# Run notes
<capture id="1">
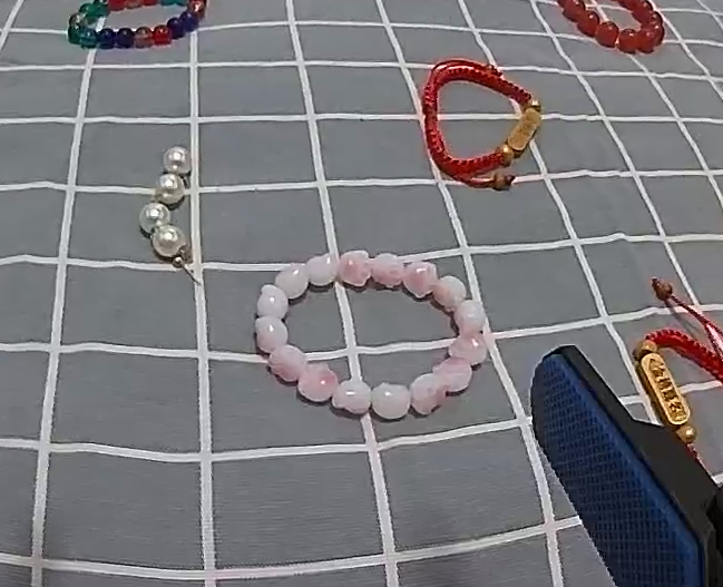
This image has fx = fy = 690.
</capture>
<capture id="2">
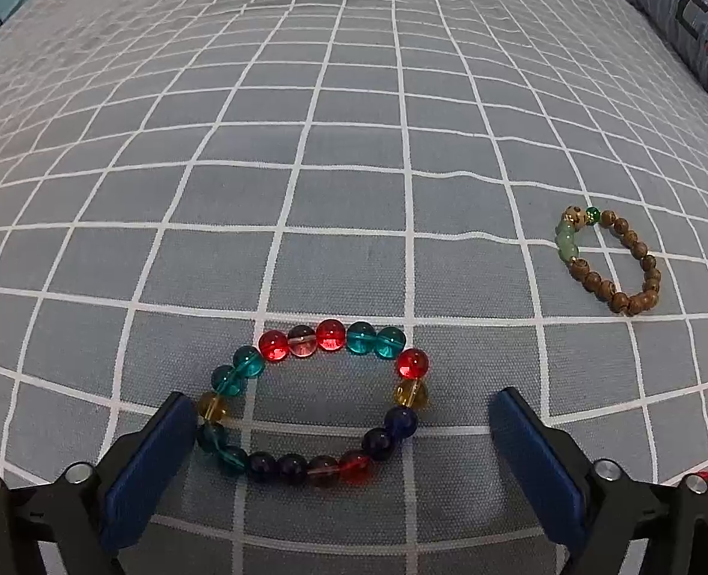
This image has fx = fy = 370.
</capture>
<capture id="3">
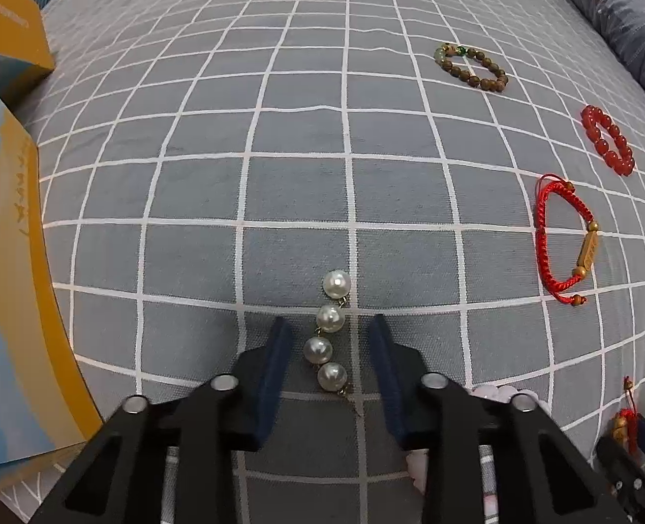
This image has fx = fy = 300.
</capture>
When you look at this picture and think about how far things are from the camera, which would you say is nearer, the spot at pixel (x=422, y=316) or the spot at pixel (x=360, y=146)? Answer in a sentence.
The spot at pixel (x=422, y=316) is closer to the camera.

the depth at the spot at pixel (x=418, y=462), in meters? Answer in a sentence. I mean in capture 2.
The camera is 0.098 m from the spot at pixel (x=418, y=462).

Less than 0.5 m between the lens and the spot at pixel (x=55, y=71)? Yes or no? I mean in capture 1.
Yes

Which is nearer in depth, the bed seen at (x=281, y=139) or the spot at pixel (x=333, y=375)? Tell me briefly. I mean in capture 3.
Closer: the spot at pixel (x=333, y=375)

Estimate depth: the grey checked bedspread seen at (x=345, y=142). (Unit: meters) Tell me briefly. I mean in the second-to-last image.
Around 0.168 m.

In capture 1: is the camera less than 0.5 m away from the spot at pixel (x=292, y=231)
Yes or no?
Yes

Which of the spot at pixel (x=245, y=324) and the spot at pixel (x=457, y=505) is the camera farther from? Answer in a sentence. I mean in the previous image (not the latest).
The spot at pixel (x=245, y=324) is deeper.

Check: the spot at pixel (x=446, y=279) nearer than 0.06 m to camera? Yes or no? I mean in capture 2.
No

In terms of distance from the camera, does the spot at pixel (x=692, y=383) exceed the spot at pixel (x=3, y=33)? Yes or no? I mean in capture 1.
No

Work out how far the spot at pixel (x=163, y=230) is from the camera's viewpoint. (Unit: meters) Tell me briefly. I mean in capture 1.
0.238 m or so.

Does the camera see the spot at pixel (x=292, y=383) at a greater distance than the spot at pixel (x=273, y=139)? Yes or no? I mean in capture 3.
No

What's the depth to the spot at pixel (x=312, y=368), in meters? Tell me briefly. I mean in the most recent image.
About 0.115 m.

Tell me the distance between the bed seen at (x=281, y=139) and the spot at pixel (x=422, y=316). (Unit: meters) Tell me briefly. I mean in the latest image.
0.109 m or so.

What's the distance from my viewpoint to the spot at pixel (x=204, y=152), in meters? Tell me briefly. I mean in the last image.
Depth: 0.142 m.

